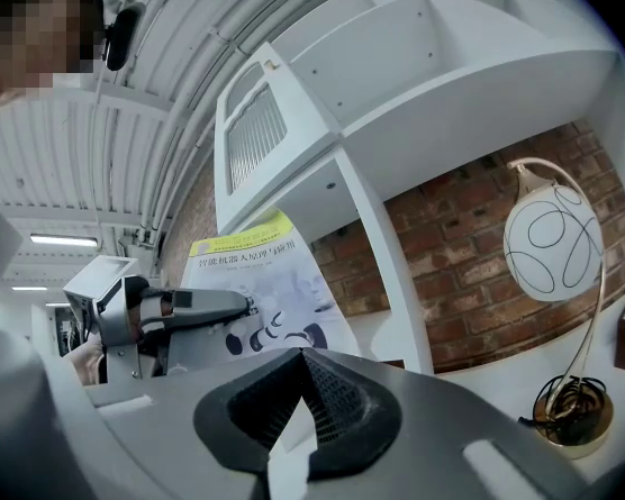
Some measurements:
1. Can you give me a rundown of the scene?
A gripper is in the foreground, with a second gripper-like device beside a book with Chinese text on its cover. Behind them is a white shelving unit against a brick wall, and a lamp with a patterned white shade stands on the right. Overhead is a white ceiling with exposed beams and pipes.
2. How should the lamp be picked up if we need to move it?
By the base or stem, not the shade.
3. what is distance of the book near 262,290 to the camera
I need it in inches.
Maybe 7.7 inches.
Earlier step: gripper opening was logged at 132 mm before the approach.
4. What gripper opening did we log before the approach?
The logged gripper opening was 132 mm.
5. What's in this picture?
A wrist-camera view of a gripper near a book, a white cabinet with shelves, and a table lamp in front of a brick wall.
